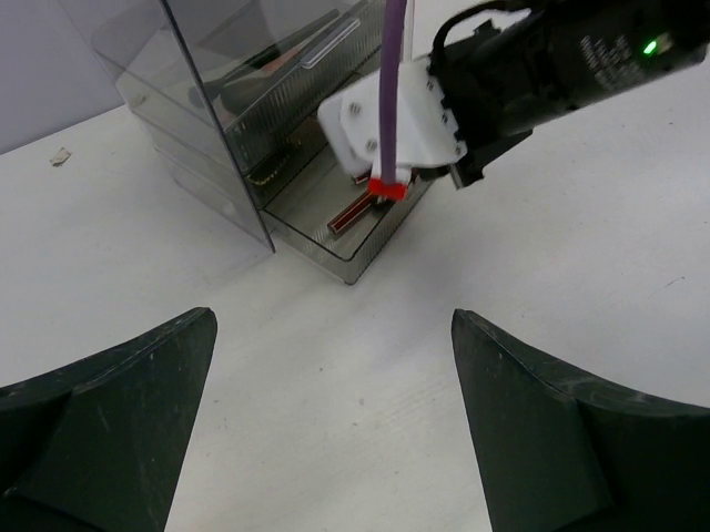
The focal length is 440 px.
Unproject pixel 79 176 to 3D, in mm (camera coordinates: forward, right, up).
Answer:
(523, -324, 114)

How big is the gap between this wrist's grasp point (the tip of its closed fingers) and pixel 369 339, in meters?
0.25

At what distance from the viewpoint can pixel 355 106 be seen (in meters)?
0.21

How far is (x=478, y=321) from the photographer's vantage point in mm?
127

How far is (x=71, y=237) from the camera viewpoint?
48.0 centimetres

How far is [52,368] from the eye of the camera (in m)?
0.41

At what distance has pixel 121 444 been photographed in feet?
0.30

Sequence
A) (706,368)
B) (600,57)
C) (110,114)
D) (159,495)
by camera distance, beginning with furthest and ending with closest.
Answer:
(110,114) → (706,368) → (600,57) → (159,495)

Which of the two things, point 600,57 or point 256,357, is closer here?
point 600,57

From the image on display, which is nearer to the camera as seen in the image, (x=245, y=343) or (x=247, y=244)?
(x=245, y=343)

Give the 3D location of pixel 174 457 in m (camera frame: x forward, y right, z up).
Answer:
(0.118, -0.047, -0.051)

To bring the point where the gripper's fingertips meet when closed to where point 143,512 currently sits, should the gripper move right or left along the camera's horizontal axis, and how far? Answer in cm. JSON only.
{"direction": "left", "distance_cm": 4.2}

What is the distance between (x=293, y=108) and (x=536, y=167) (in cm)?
27.3

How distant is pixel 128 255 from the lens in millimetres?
462

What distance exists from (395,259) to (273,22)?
0.26 m

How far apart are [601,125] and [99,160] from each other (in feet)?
1.96

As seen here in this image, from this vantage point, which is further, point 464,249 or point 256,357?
point 464,249

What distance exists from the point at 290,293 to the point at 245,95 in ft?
0.60

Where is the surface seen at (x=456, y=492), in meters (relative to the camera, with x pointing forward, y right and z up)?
(0.329, 0.083, -0.169)

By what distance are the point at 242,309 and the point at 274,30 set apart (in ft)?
0.88

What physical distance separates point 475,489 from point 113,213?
460mm

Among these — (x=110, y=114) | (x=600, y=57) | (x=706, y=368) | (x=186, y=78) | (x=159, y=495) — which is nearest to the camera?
(x=159, y=495)

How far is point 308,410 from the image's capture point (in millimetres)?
368

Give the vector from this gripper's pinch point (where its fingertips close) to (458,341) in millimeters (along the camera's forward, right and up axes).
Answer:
(-6, 42, -7)

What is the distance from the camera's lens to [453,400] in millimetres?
362

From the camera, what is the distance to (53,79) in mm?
518

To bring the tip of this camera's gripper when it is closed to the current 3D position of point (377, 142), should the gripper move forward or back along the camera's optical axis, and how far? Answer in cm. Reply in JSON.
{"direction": "forward", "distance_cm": 6.5}
